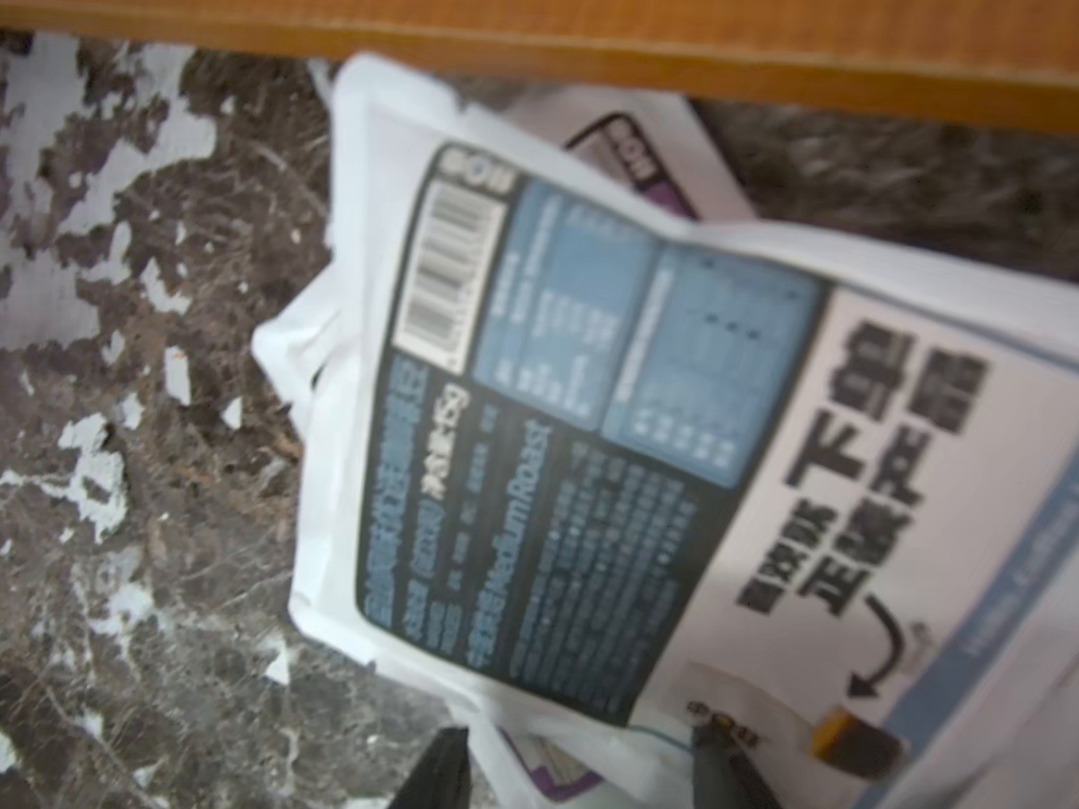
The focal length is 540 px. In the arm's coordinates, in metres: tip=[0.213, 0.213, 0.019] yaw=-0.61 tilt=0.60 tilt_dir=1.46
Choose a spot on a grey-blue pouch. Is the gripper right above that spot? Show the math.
Grey-blue pouch: at (647, 471)
Where the gripper would land: (586, 751)
Offset right in the image ≈ 0.014 m
Offset up in the image ≈ 0.046 m
Image right, in the arm's axes = (cos(yaw), sin(yaw)) = (cos(-0.61), sin(-0.61)) = (0.820, -0.573)
Image up, in the arm's axes = (-sin(yaw), cos(yaw)) = (0.573, 0.820)
Move = offset right × image right + offset up × image up = 0.014 × (0.820, -0.573) + 0.046 × (0.573, 0.820) = (0.038, 0.030) m
New position = tip + move = (0.213, 0.213) + (0.038, 0.030) = (0.251, 0.243) m
Distance to move = √(0.038² + 0.030²) = 0.048 m
Lined up (within 0.02 m)? 0.048 ≥ 0.02, so no
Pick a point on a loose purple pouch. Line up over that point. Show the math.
Loose purple pouch: at (636, 164)
Where the gripper would land: (586, 751)
Offset right in the image ≈ 0.009 m
Offset up in the image ≈ 0.100 m
Image right, in the arm's axes = (cos(yaw), sin(yaw)) = (cos(-0.61), sin(-0.61)) = (0.820, -0.573)
Image up, in the arm's axes = (-sin(yaw), cos(yaw)) = (0.573, 0.820)
Move = offset right × image right + offset up × image up = 0.009 × (0.820, -0.573) + 0.100 × (0.573, 0.820) = (0.065, 0.077) m
New position = tip + move = (0.213, 0.213) + (0.065, 0.077) = (0.278, 0.290) m
Distance to move = √(0.065² + 0.077²) = 0.101 m
Already lined up (within 0.02 m)? 0.101 ≥ 0.02, so no
